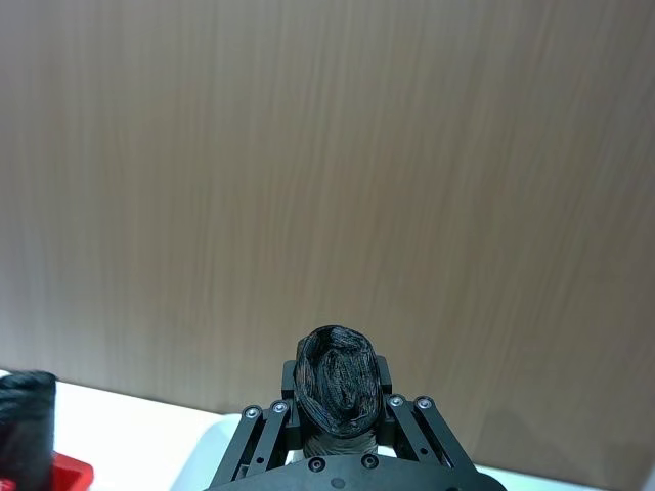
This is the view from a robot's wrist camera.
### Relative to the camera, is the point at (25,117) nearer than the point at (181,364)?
Yes.

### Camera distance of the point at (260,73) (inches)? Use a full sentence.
From where the picture was taken, the point at (260,73) is about 15.4 inches away.

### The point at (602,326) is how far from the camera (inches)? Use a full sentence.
In this image, the depth of the point at (602,326) is roughly 17.4 inches.

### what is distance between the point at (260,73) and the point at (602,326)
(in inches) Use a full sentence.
Between the point at (260,73) and the point at (602,326), the distance is 17.9 inches.

